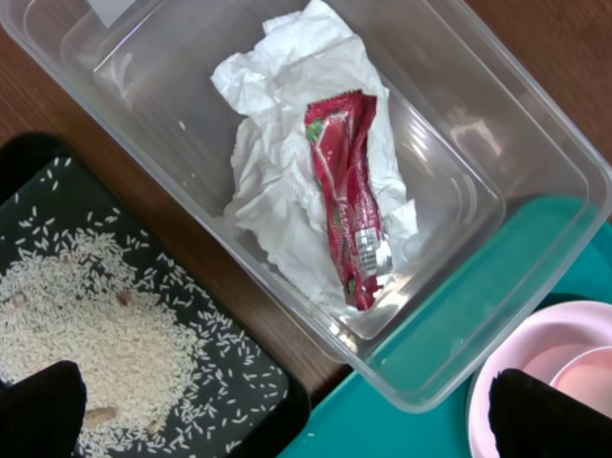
Suppose you drive the end effector forward by 10 cm. Would you still come up short of the pink plate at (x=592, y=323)? Yes.
Does the pink plate appear on the left or right relative to the tool tip? Right.
How far from the camera would you say the teal tray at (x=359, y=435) is? 33.2 cm.
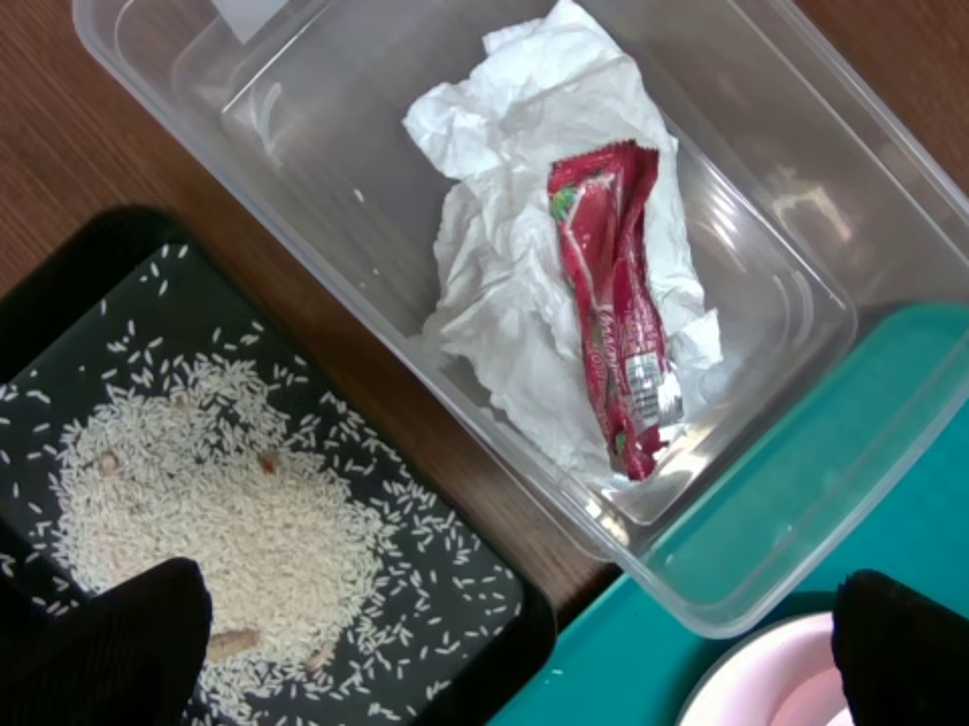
Suppose you drive the end effector forward by 30 cm. Would you still come up short of the small pink bowl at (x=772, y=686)? No.
Does the red sauce packet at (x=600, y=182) appear on the left or right relative to the tool tip? Right.
How far from the camera would you say the red sauce packet is? 27.3 cm.
